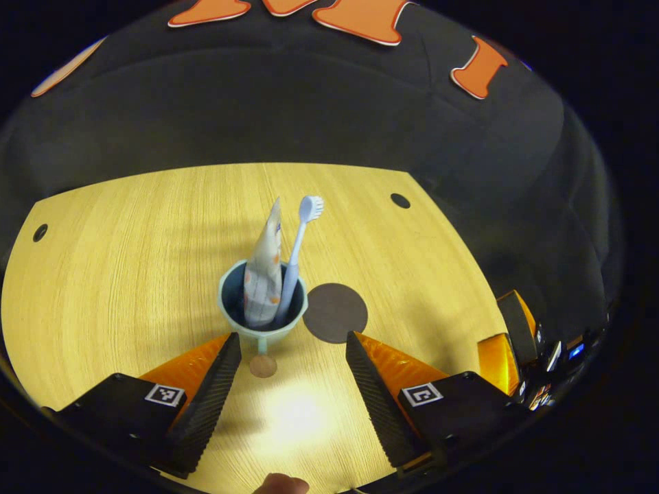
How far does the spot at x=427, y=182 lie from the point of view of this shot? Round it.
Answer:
Roughly 70 centimeters.
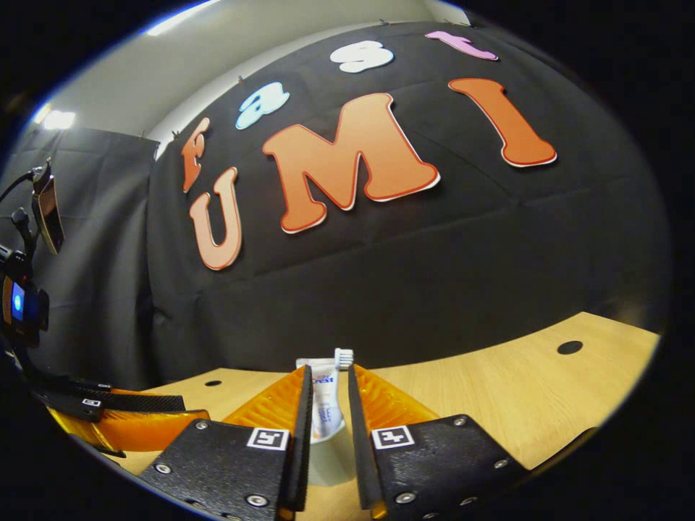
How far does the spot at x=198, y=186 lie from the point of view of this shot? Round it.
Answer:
Roughly 70 centimeters.
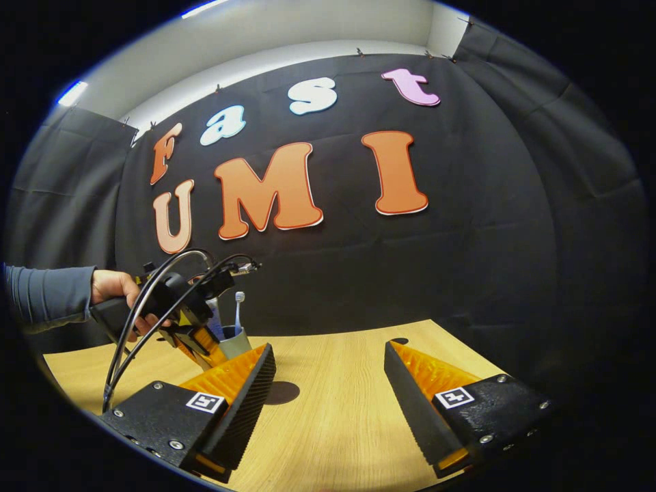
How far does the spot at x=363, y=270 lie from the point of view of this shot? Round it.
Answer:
Roughly 61 centimeters.
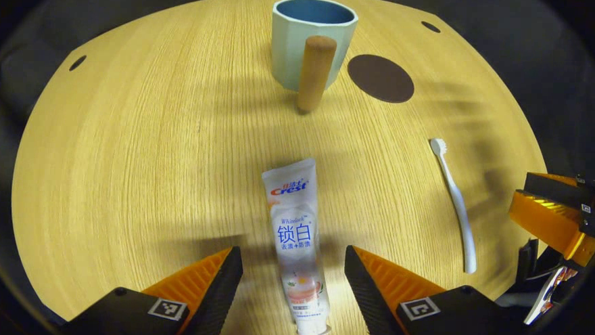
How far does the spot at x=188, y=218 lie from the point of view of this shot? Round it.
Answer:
Roughly 16 centimeters.
